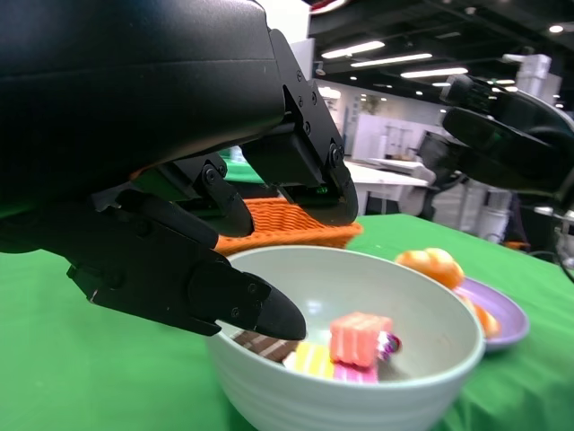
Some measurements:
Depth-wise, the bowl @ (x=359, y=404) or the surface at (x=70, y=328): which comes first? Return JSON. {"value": "bowl @ (x=359, y=404)"}
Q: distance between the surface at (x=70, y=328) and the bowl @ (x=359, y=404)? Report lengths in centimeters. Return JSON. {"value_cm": 30.1}
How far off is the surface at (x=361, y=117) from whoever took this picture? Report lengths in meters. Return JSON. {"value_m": 6.320}
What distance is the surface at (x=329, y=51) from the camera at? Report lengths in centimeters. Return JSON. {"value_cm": 637.6}
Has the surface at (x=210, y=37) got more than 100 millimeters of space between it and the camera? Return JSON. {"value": false}
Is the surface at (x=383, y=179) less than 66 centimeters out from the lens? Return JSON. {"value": false}
